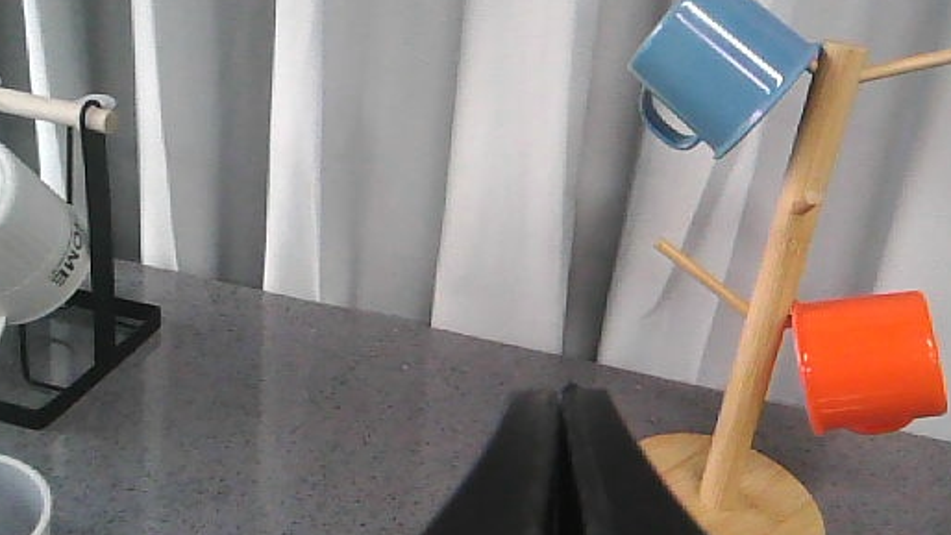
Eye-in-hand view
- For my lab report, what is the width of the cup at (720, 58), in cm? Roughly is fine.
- 7 cm, roughly.
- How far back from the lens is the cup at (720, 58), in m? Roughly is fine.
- It's about 0.43 m away.
